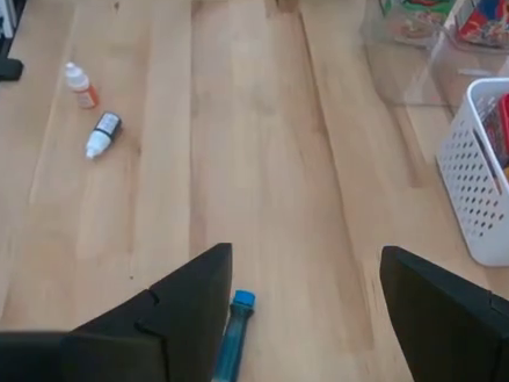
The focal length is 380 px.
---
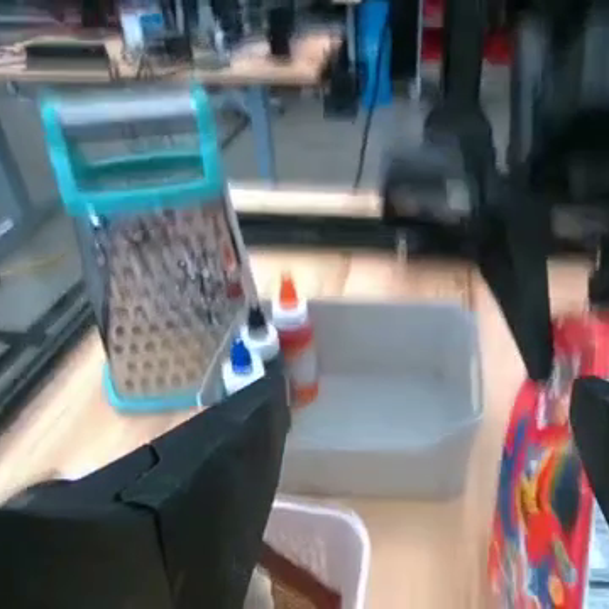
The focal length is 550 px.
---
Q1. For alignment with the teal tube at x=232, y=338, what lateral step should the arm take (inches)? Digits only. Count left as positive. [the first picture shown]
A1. 1.7

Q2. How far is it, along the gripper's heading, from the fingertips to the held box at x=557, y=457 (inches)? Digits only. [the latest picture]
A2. 3.2

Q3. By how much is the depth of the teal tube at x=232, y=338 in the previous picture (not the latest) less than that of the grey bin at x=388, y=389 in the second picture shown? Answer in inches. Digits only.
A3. 8.7

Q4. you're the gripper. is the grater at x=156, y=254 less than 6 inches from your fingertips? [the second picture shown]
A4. no

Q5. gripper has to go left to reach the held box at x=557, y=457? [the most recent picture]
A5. no

